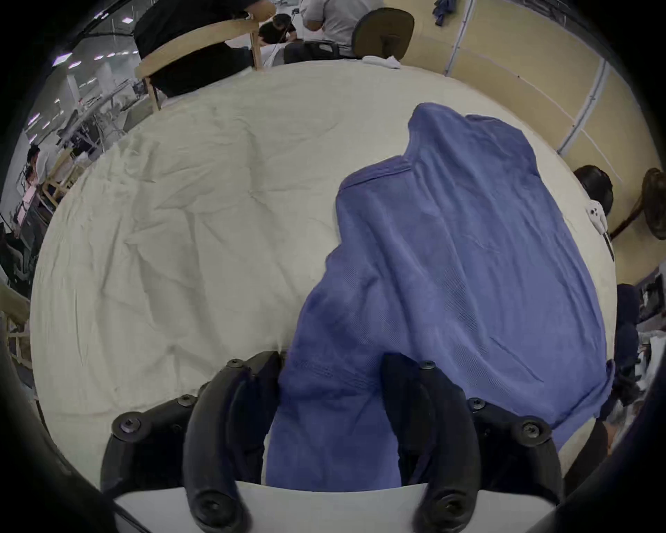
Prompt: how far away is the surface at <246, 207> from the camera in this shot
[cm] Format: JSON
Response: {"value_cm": 13.3}

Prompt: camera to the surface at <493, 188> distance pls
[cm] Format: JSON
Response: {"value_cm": 14.3}

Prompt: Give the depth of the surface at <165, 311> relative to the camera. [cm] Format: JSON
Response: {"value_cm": 10.0}

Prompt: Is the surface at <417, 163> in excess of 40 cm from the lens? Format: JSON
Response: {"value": false}

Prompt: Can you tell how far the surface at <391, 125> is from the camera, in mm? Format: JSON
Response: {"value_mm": 193}

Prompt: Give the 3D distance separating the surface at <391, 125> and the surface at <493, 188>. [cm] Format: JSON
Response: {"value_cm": 13.8}

